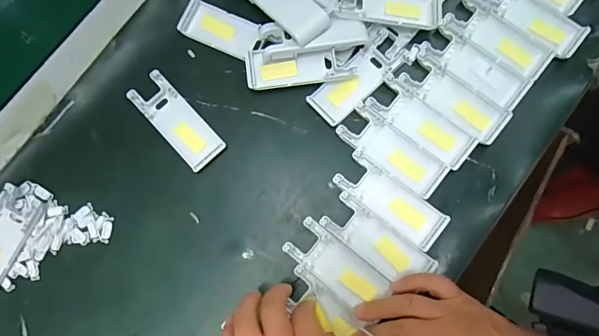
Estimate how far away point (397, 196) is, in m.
0.389
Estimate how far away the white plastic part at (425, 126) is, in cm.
40.2
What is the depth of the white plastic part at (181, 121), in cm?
41.3
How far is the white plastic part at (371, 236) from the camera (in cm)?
38.5
